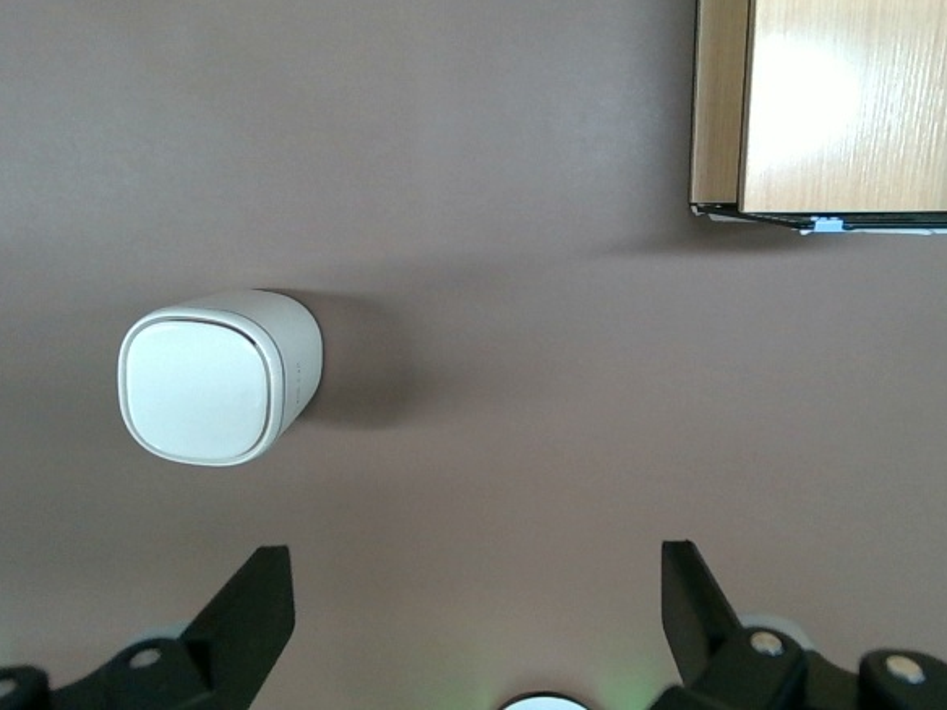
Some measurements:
### Homework: in the wrist camera image, how far above or below the gripper axis is the wooden box seen at <855, 78> (cm)? Round it.
Looks like 18 cm up.

### I need to know whether the trash can seen at <216, 378> is less than 100 cm from the hand's fingertips.
Yes.

### Does the wooden box seen at <855, 78> lie on the left-hand or right-hand side of the gripper?
Easy: right.

### How far is the wooden box seen at <855, 78> in front of your fingers, counting only the direction they point (cm)? Round it.
That'd be 29 cm.

